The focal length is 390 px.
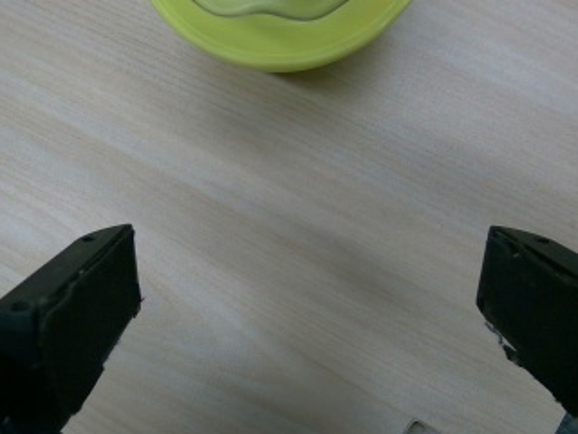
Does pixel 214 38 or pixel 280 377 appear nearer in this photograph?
pixel 214 38

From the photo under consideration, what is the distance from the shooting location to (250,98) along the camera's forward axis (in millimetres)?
145

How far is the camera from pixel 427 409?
0.142 metres

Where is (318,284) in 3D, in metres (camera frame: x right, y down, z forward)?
(0.011, 0.025, 0.144)

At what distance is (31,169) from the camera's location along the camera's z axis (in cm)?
15.1

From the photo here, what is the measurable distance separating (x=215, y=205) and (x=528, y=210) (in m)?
0.111

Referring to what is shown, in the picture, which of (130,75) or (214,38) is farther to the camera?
(130,75)

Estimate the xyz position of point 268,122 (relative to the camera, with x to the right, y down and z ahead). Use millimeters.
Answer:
(-8, -35, 145)

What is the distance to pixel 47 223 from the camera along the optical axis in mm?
151

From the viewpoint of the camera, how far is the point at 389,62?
0.142 m

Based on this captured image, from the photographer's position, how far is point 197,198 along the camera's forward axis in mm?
147

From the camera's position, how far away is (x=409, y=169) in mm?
141

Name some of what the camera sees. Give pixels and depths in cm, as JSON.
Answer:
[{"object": "toy", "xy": [280, 37], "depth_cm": 10.5}]

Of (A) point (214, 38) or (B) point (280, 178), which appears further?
(B) point (280, 178)

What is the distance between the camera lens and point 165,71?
5.79 inches

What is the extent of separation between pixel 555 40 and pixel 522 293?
0.347 ft

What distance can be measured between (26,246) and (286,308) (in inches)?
4.17

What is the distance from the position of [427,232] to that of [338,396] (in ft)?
0.222
